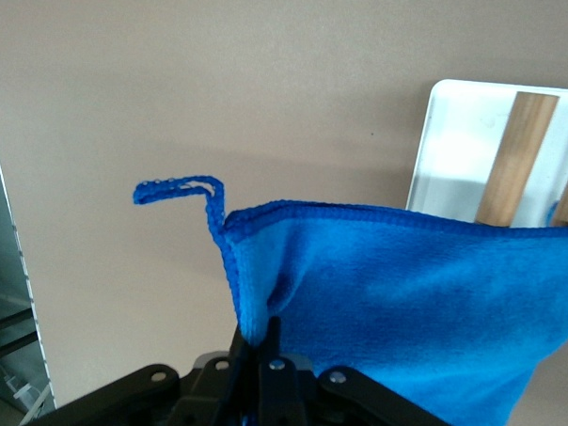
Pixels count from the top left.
What depth would a depth sensor at the camera report for the spot at (331, 303) in millimetres? -> 162
What depth would a depth sensor at the camera report for the spot at (298, 166) in millimetres? -> 335
What depth would a depth sensor at the camera report for the spot at (497, 396) in millimetres? -> 211
What depth would a depth sensor at the camera report for the spot at (152, 90) in millimetres? -> 360
